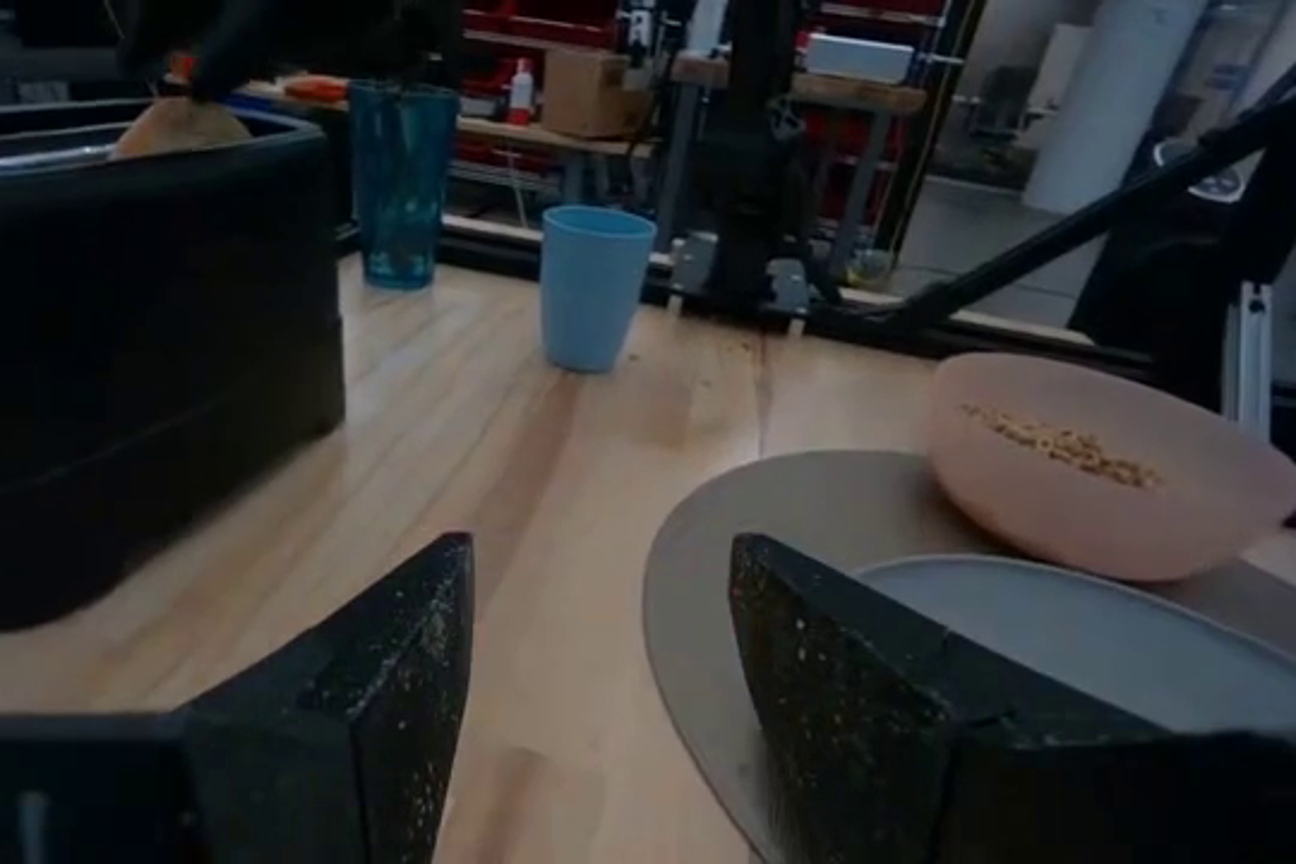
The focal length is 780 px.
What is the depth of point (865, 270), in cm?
347.2
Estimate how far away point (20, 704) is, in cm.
25.4
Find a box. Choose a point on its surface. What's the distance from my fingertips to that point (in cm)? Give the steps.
Where the fingertips would meet: pixel (615, 576), depth ≈ 11.0 cm
Box: pixel (594, 109), depth ≈ 232.4 cm
Forward = object depth − fingertip depth = 232.4 − 11.0 = 221.4 cm
Right of the fingertips ≈ 14.1 cm
Down from the fingertips ≈ -101.1 cm
Distance = √(forward² + right² + down²) = √(221.4² + 14.1² + (-101.1)²) = 243.8 cm
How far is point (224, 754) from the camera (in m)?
0.040
